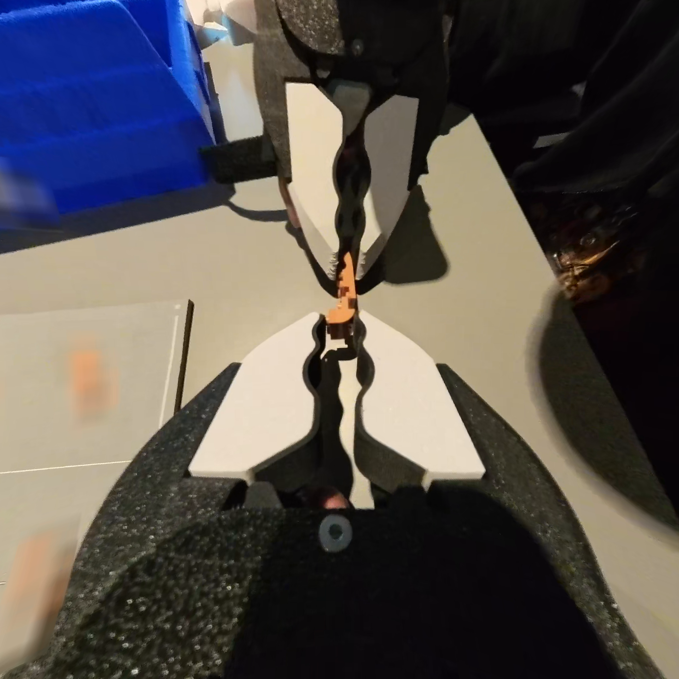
distance from camera to pixel x=63, y=28 - 13.3 cm.
camera-to-pixel x=9, y=92 distance - 14.8 cm.
pixel x=602, y=107 camera range - 21.5 cm.
